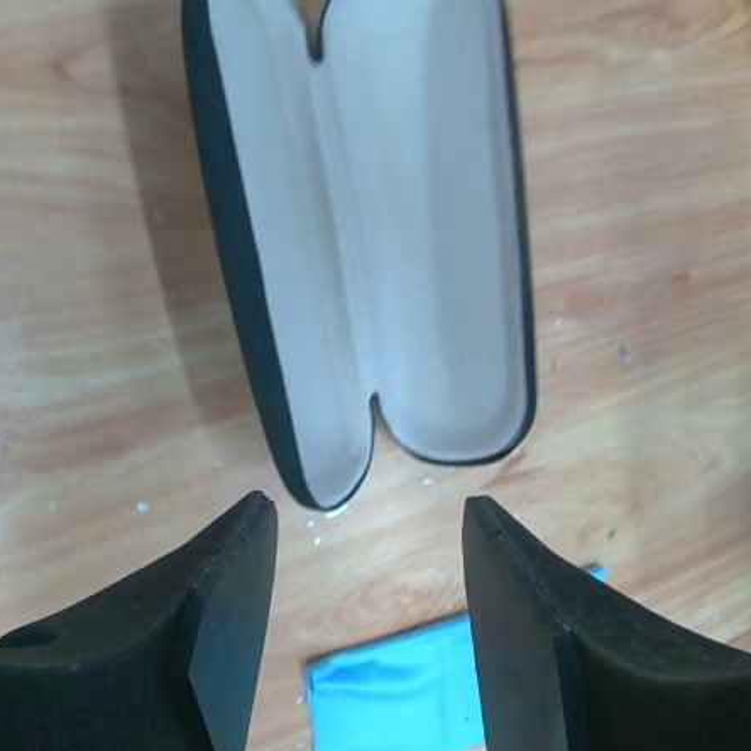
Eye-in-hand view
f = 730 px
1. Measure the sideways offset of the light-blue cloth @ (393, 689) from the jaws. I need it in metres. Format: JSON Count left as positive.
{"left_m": -0.008}
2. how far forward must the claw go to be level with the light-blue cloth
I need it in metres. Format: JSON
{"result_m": 0.024}
